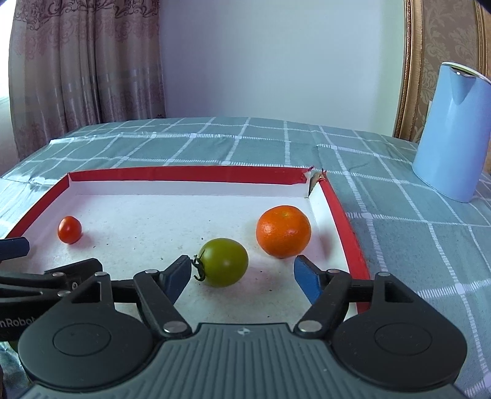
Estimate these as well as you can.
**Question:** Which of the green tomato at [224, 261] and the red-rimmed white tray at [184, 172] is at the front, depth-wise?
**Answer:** the green tomato

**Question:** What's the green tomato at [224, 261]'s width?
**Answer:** around 3.4 cm

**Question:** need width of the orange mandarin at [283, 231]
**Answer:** around 4.4 cm

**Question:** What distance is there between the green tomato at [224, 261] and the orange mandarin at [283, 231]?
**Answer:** around 5.2 cm

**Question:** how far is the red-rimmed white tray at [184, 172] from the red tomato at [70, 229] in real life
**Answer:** around 13.9 cm

